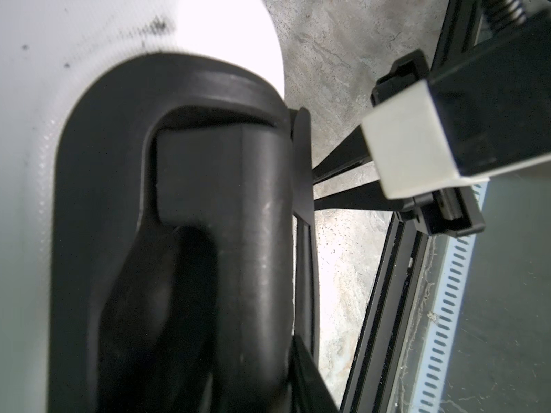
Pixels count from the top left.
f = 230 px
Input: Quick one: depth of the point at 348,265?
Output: approximately 34.5 cm
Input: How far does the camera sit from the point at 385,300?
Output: approximately 34.6 cm
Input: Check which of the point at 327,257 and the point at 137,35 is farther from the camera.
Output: the point at 327,257
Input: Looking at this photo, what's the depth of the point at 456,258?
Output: approximately 37.1 cm
